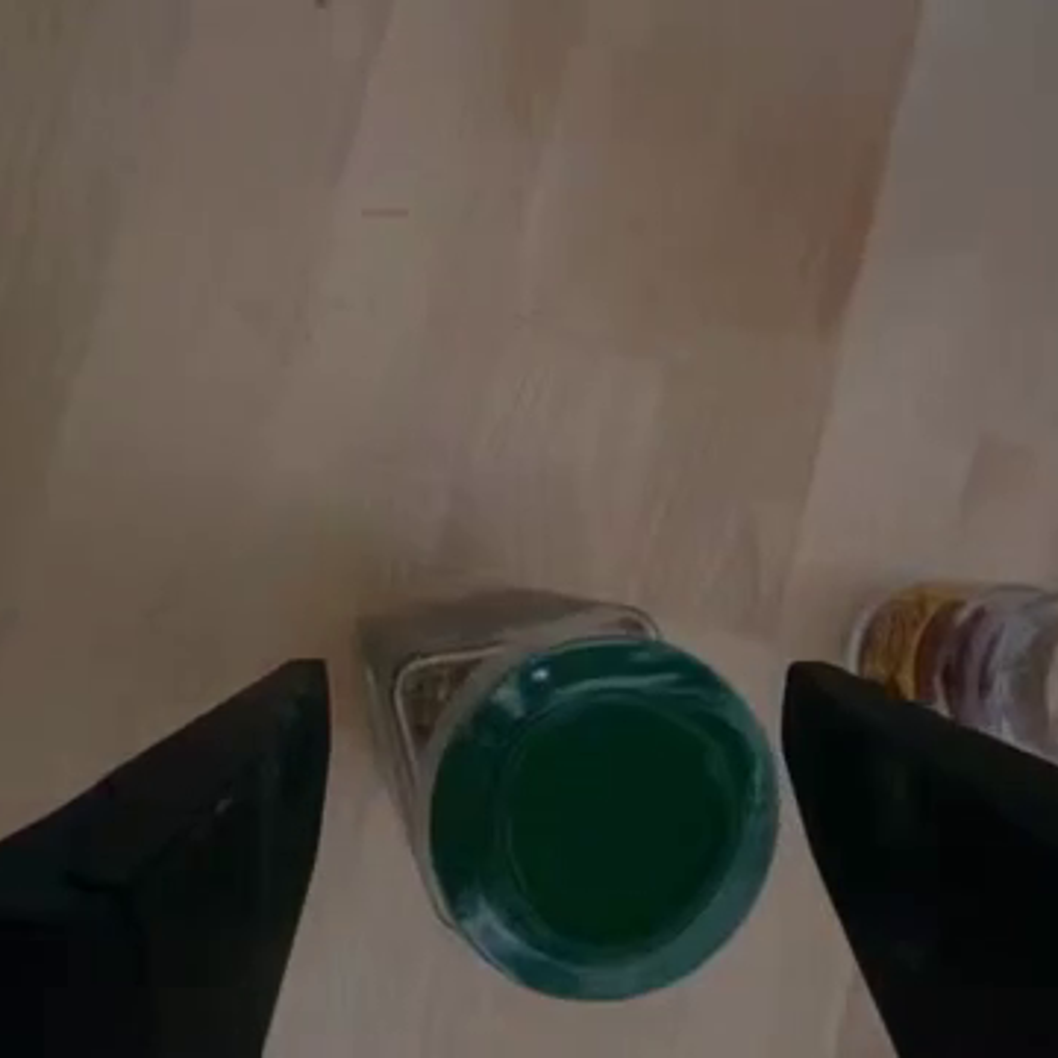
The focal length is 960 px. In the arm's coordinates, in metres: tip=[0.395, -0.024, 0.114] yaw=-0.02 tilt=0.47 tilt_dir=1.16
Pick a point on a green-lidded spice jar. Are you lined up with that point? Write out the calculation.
Green-lidded spice jar: pixel (601, 809)
Spot straight below the gripper: (561, 706)
Gap right in the picture ≈ 0.004 m
Gap up in the picture ≈ -0.012 m
Picture right, in the arm's axes = (cos(yaw), sin(yaw)) = (cos(-0.02), sin(-0.02)) = (1.000, -0.020)
Picture up, in the arm's axes = (-sin(yaw), cos(yaw)) = (0.020, 1.000)
Move = gap right × picture right + gap up × picture up = 0.004 × (1.000, -0.020) + (-0.012) × (0.020, 1.000) = (0.004, -0.012) m
Target = tip + move = (0.395, -0.024) + (0.004, -0.012) = (0.399, -0.036) m
Length of the move = √(0.004² + (-0.012)²) = 0.013 m
Lined up (within 0.02 m)? 0.013 < 0.02, so yes
